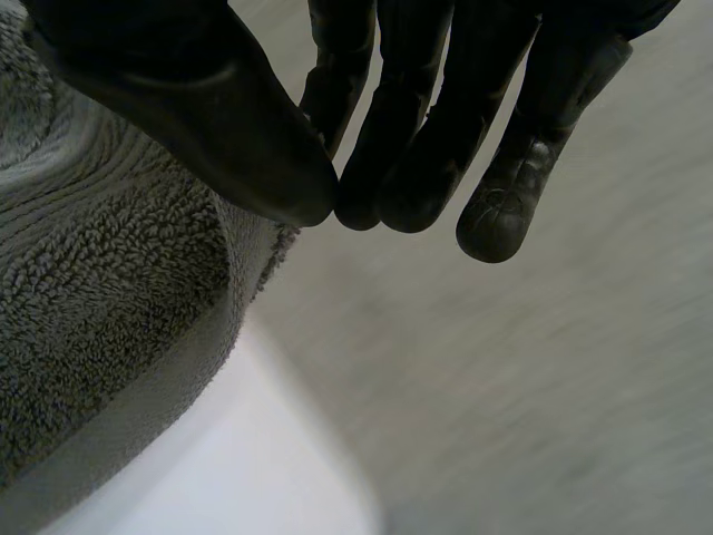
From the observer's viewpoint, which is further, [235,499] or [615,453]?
[615,453]

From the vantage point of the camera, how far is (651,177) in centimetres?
47.3

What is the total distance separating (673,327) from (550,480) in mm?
240

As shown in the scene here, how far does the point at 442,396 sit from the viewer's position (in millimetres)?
565

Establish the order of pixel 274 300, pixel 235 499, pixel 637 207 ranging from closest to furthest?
pixel 235 499 < pixel 637 207 < pixel 274 300

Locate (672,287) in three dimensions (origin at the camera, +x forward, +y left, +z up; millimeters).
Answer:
(486, -358, -26)

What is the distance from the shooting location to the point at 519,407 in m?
0.55

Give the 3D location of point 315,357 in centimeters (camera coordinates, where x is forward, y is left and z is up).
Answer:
(59.3, 5.0, -12.6)

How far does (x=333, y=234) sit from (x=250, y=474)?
0.29 metres

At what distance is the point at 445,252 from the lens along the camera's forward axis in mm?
533

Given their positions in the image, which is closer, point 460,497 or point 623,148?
point 623,148

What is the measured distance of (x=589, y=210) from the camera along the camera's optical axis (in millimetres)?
491

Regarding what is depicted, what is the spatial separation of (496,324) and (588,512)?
0.27 m

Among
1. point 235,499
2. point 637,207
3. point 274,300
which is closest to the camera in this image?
point 235,499

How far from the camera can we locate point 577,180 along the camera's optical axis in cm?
48.9

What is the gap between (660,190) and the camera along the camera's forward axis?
1.551 ft

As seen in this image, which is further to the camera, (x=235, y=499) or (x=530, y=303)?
(x=530, y=303)

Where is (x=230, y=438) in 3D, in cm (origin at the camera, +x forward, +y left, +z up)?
(43.0, 12.0, -17.2)

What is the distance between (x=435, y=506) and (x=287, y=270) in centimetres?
37.8

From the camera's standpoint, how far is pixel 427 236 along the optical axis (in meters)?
0.54

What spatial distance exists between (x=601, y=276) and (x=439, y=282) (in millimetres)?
183

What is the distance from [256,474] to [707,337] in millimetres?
512

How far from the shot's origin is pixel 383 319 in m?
0.56
